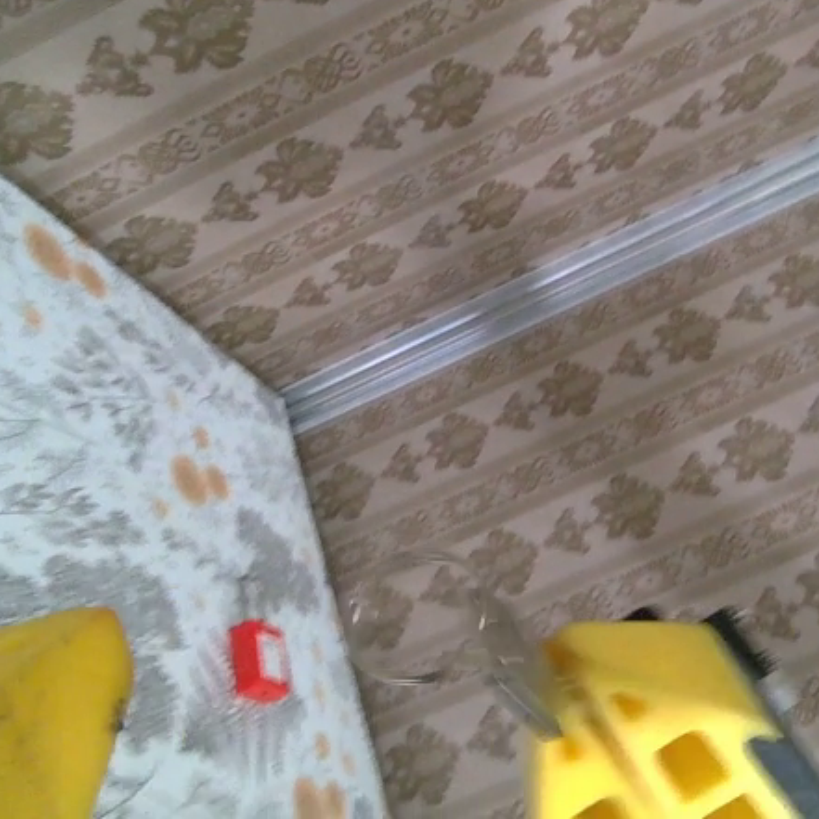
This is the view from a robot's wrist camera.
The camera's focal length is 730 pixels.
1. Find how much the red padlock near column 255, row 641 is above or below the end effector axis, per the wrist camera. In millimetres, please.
down: 296 mm
